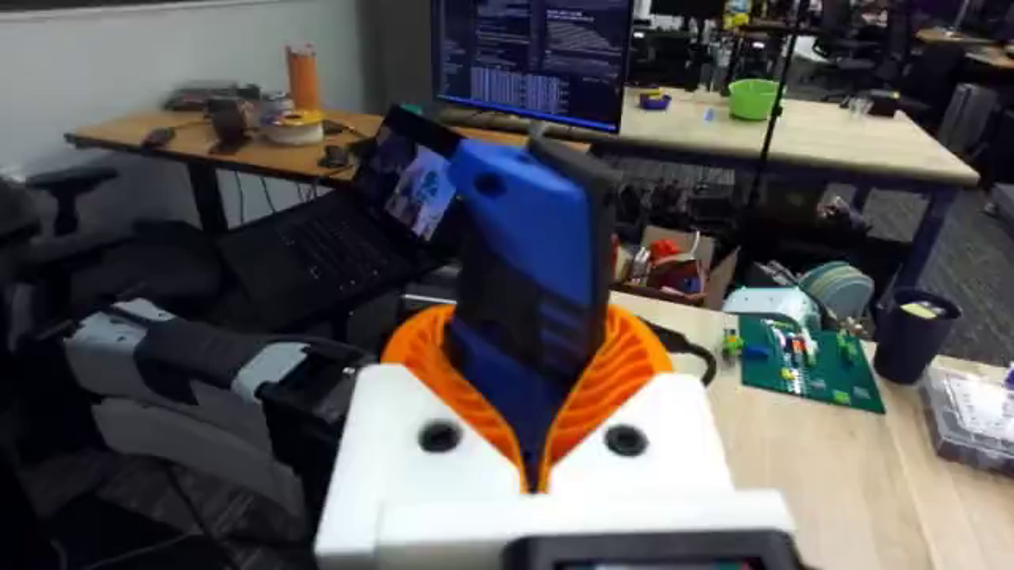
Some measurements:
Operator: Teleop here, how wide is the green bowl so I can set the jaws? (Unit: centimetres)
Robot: The physical width of the green bowl comes out to 19 centimetres.
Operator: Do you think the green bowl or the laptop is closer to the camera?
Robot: For the green bowl versus the laptop, closer to the camera is the laptop.
